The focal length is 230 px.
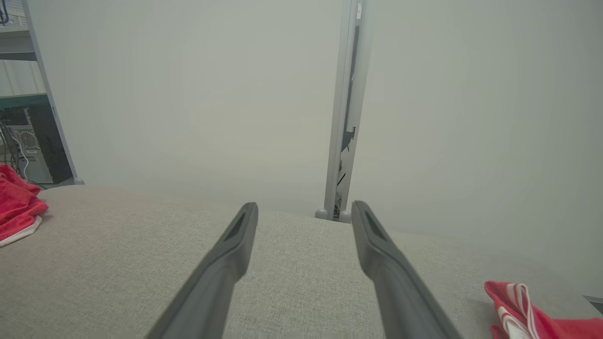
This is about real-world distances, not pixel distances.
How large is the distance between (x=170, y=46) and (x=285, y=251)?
66.0 cm

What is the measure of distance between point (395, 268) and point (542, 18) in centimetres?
73.1

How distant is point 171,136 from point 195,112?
0.12 metres

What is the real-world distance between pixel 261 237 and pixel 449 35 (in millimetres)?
604

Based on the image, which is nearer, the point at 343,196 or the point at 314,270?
the point at 314,270

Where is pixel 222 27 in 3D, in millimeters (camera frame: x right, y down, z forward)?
(-208, -420, 596)

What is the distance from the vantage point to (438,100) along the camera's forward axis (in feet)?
1.85

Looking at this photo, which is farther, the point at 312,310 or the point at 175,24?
the point at 175,24

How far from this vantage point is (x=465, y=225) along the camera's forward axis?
0.65 m

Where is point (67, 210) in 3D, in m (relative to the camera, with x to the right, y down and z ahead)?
(-0.447, 0.043, 0.426)

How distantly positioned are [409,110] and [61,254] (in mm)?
724

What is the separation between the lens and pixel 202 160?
732mm

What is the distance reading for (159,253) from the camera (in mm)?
309

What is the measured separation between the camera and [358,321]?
0.777 ft

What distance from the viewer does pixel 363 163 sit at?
25.95 inches

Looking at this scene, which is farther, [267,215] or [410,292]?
[267,215]

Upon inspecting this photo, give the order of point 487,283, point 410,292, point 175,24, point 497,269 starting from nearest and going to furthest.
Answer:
point 410,292 → point 487,283 → point 497,269 → point 175,24

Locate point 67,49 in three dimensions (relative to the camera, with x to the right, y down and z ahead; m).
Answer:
(-0.718, -0.425, 0.671)

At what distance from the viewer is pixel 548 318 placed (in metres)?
0.22

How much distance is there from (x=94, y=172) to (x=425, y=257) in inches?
41.33

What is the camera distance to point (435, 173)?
620mm

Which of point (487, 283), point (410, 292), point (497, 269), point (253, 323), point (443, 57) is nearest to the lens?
point (410, 292)

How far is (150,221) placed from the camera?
0.39 m
